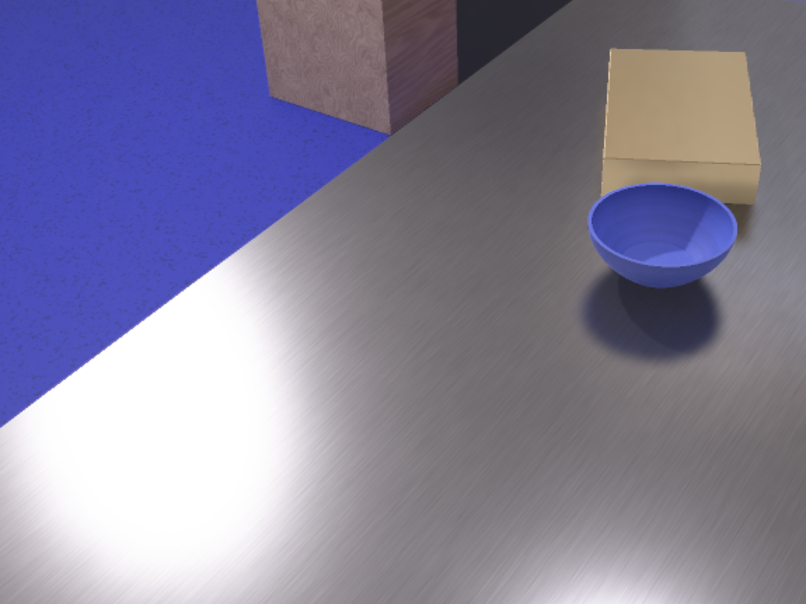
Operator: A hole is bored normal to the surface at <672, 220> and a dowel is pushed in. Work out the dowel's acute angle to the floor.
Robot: Approx. 40 degrees.
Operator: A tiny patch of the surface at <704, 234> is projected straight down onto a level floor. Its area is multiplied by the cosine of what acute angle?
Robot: Approx. 51 degrees.
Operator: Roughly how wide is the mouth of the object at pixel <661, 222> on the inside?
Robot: Approx. 3.7 inches.
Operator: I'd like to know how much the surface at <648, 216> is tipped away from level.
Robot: Approx. 52 degrees.
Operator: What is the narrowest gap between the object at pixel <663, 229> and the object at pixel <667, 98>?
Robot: Approx. 1.6 inches.
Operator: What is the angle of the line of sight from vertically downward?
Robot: Approx. 51 degrees.
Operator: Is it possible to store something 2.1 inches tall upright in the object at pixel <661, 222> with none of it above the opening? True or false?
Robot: False.
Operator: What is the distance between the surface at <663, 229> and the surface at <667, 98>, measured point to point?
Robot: Approx. 6.0 inches.
